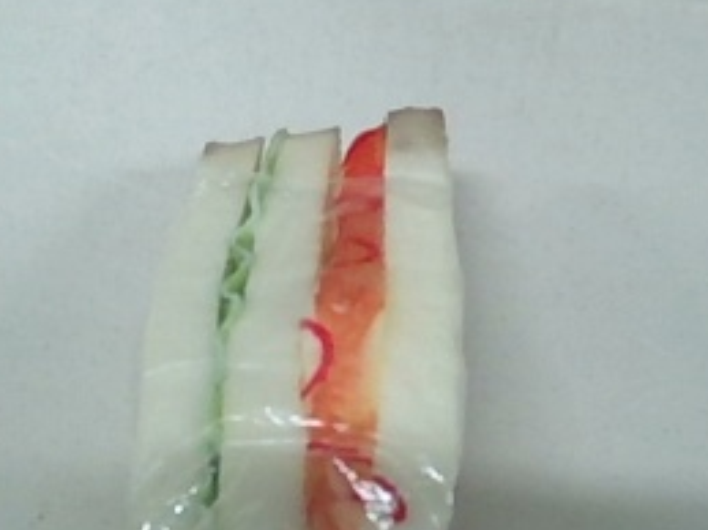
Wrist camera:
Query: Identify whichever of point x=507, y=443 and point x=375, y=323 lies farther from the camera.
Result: Looks like point x=507, y=443.
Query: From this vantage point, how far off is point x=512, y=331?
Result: Looks like 23.5 centimeters.
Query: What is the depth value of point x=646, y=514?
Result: Looks like 23.4 centimeters.
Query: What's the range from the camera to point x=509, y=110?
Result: I'd estimate 23.8 centimeters.
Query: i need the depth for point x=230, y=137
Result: The camera is 23.5 centimeters from point x=230, y=137.
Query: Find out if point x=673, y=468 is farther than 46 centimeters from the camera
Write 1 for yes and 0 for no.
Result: 0
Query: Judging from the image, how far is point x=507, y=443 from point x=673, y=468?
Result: ~3.8 centimeters
